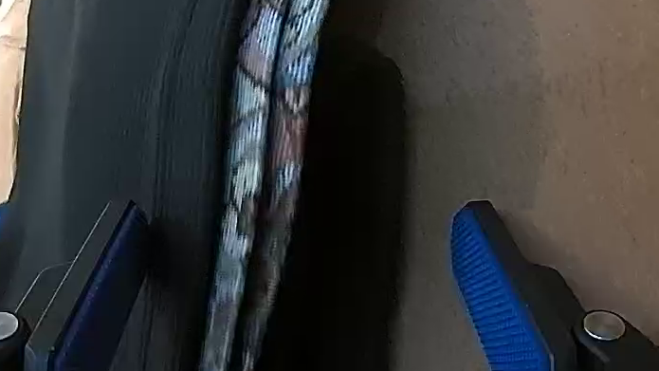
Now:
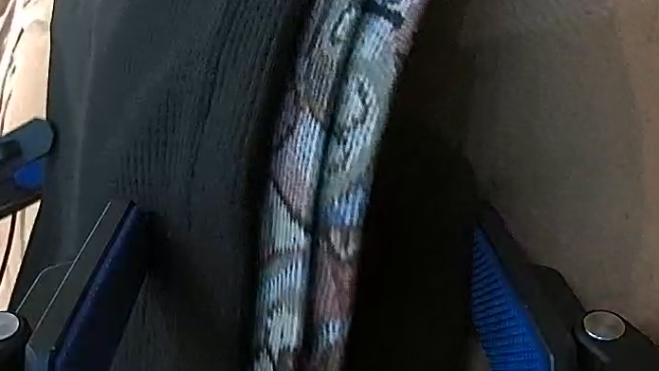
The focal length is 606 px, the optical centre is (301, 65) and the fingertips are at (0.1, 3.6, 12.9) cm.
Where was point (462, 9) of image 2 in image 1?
out of view
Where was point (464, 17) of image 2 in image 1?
out of view
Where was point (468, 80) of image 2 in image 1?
[395, 21]
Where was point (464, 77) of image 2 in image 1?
[391, 19]
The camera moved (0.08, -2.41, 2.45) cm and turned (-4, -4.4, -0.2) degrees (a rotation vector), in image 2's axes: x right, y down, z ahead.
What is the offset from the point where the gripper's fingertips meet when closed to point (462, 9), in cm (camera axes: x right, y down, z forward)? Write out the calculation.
Same point in image 1: out of view, so can't triangulate
Depth by eye: about 12.2 cm
Right of the camera = (x - centre x) * depth / focal length = (462 - 301) * 12.2 / 606 = 3.2 cm
Down from the camera = (y - centre y) * depth / focal length = (9 - 65) * 12.2 / 606 = -1.1 cm
From the fingertips = (right, down, depth) - fingertips = (3.2, -1.1, 12.2) - (0.1, 3.6, 12.9) = (3.1, -4.7, -0.7) cm
Between the fingers? no
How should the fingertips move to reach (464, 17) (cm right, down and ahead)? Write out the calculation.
Same point in image 1: out of view, so can't triangulate
Depth by eye: about 12.2 cm
Right of the camera = (x - centre x) * depth / focal length = (464 - 301) * 12.2 / 606 = 3.3 cm
Down from the camera = (y - centre y) * depth / focal length = (17 - 65) * 12.2 / 606 = -1.0 cm
From the fingertips = (right, down, depth) - fingertips = (3.3, -1.0, 12.2) - (0.1, 3.6, 12.9) = (3.2, -4.6, -0.7) cm
Between the fingers? no
